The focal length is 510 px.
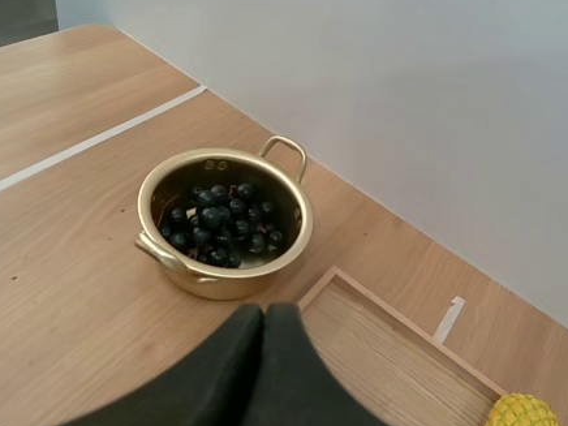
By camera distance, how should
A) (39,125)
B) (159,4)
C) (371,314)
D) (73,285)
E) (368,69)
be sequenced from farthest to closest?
(159,4) > (39,125) > (368,69) > (371,314) > (73,285)

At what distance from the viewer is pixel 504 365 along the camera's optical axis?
1.693 ft

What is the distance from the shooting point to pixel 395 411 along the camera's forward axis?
1.477 feet

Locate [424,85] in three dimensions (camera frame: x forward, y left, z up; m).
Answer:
(0.523, -0.150, 0.136)

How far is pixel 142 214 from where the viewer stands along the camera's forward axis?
464 millimetres

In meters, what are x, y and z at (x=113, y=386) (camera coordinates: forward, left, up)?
(0.427, 0.137, -0.140)

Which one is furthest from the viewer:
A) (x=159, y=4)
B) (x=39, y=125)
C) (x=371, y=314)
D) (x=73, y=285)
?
(x=159, y=4)

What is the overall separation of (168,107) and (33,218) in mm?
242

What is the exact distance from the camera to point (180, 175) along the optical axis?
0.524 m

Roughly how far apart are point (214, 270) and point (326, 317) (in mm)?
132

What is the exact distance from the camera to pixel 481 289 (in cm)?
58.2

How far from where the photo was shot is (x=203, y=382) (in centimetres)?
7.6

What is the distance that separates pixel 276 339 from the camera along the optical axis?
0.097 metres

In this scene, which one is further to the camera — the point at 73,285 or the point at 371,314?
the point at 371,314

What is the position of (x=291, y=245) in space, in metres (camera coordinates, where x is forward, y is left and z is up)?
(0.511, -0.008, -0.032)

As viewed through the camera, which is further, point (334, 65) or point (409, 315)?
point (334, 65)

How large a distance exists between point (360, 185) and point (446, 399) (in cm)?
28.3

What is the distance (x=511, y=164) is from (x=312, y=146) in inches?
10.17

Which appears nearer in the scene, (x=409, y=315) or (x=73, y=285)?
(x=73, y=285)

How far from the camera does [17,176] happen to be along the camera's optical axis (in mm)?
553

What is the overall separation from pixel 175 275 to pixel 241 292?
0.210ft

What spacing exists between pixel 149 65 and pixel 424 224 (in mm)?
452

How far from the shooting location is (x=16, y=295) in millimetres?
463
